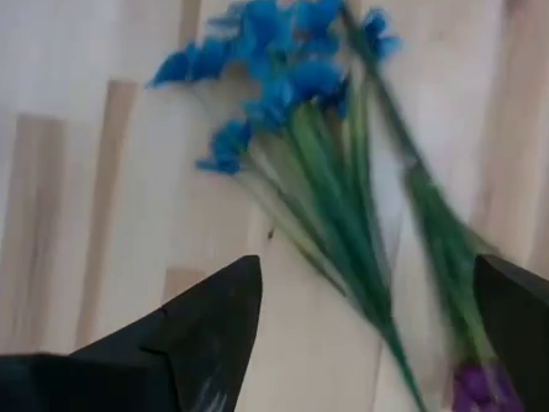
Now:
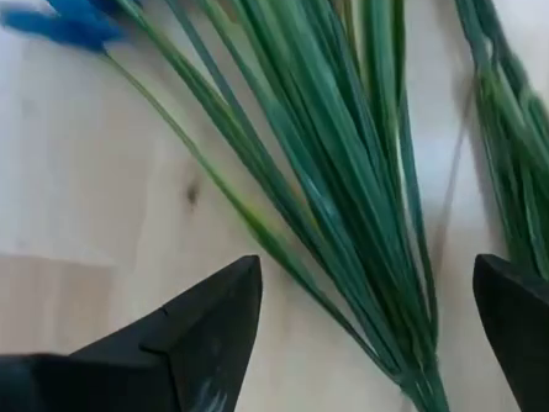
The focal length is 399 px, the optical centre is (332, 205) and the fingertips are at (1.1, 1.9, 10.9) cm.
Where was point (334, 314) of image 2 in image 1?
[343, 293]
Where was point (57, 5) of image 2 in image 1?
[216, 156]
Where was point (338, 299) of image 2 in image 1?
[345, 285]
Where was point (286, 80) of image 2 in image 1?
[316, 184]
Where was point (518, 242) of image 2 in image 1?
[435, 257]
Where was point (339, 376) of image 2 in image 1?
[343, 327]
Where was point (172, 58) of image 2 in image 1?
[264, 175]
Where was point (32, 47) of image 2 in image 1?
[206, 176]
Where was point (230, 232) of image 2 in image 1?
[288, 254]
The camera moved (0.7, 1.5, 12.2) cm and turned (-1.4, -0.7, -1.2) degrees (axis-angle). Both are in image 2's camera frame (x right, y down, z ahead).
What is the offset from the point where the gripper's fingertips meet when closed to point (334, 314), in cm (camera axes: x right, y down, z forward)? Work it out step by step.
Match in image 1: (343, 293)
Lens distortion: small
Corrected for the turn = (343, 293) rotated by (1.4, 0.7, 1.2) degrees = (346, 283)
Parallax in y = 283 - 314 = -31 px
Pixels from centre = 283 - 205 = 78 px
Depth = (focal length * move down - pixels from centre * move ahead) / parallax = (399 * 1.5 - 78 * 12.2) / (-31) = (598.5 - 951.6) / (-31) = -353.1 / (-31) = 11.4 cm
Right of the camera = (x - centre x) * depth / focal length = (334 - 332) * 11.4 / 399 = 0.1 cm
Down from the camera = (y - centre y) * depth / focal length = (314 - 205) * 11.4 / 399 = 3.1 cm
Offset = (right, down, depth) - fingertips = (0.1, 3.1, 11.4) - (1.1, 1.9, 10.9) = (-1.0, 1.2, 0.5) cm
Between the fingers? maybe
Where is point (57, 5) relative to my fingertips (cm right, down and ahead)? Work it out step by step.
Match in image 1: (216, 156)
Lens distortion: small
Corrected for the turn = (216, 156) rotated by (1.4, 0.7, 1.2) degrees = (222, 144)
Parallax in x = 222 - 57 = 165 px
Pixels from centre = 222 - 332 = -110 px
Depth = (focal length * move right - pixels from centre * move ahead) / parallax = (399 * 0.7 - (-110) * 12.2) / 165 = (279.3 - (-1342)) / 165 = 1621.3 / 165 = 9.8 cm
Right of the camera ≈ -6.9 cm
Down from the camera ≈ -5.0 cm
Offset = (right, down, depth) - fingertips = (-6.9, -5.0, 9.8) - (1.1, 1.9, 10.9) = (-8.0, -6.9, -1.1) cm
Between the fingers? no
